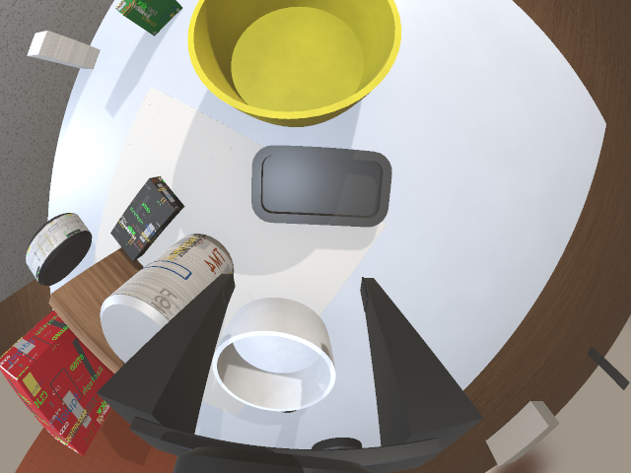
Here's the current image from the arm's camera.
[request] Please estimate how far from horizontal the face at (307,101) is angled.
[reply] 0 deg
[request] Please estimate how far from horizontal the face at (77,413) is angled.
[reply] 90 deg
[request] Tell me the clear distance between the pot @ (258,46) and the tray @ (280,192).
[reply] 15 mm
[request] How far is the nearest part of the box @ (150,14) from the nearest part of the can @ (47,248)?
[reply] 192 mm
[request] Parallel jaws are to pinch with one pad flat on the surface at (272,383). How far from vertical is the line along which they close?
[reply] 87 deg
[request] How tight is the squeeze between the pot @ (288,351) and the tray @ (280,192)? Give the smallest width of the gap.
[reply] 78 mm
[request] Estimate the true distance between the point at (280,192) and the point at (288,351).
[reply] 171 mm
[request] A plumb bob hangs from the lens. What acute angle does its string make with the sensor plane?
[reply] 72 deg
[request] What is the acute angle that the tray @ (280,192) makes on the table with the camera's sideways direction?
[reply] 3 deg
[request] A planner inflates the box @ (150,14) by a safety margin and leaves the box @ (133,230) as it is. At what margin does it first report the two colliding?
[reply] 145 mm
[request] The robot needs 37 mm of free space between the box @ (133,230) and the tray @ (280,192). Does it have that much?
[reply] yep
